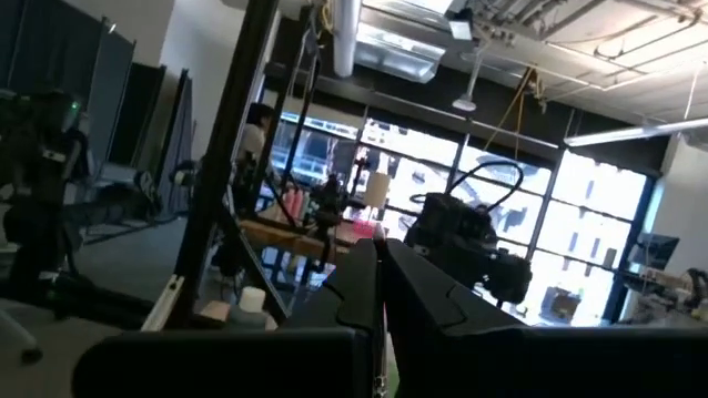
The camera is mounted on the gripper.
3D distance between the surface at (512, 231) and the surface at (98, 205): 436.5 cm.
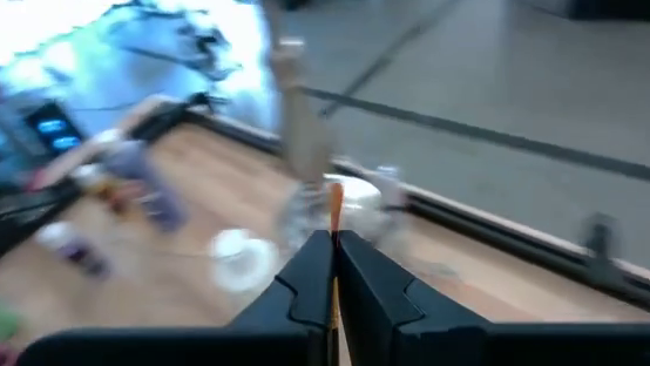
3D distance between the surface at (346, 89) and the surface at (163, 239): 189.2 cm.
